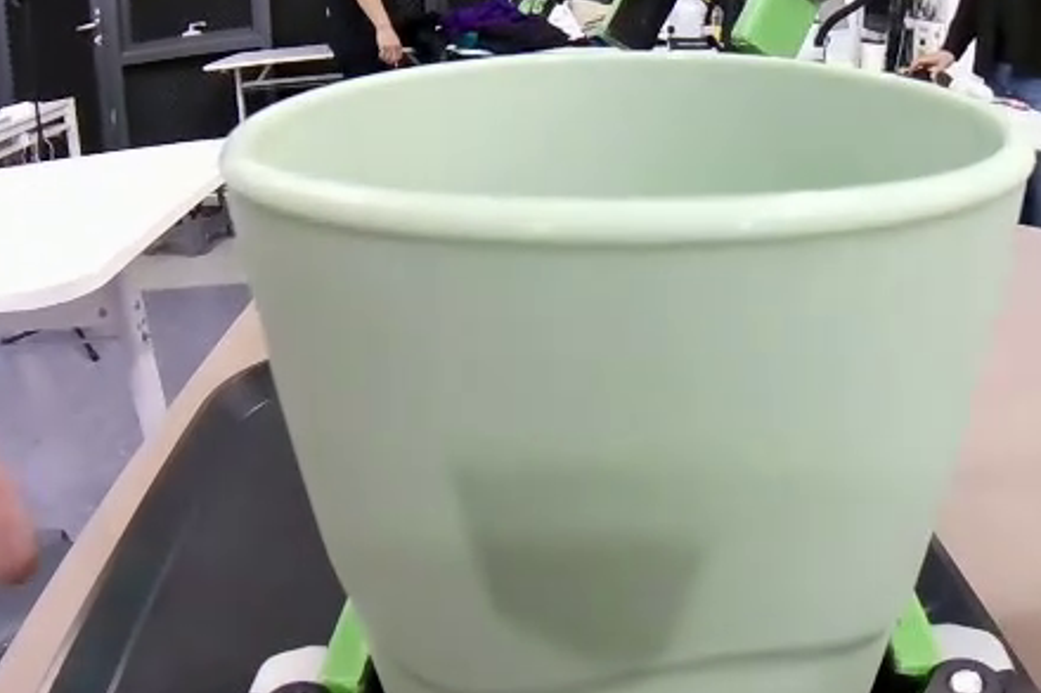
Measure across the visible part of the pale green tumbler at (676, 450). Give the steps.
Real size ≈ 6.3 cm
Endpoints: (296, 450), (957, 450)
Apparent size = 957 - 296 = 661 px
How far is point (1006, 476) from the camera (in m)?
0.318
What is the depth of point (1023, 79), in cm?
224.1
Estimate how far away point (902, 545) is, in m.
0.080
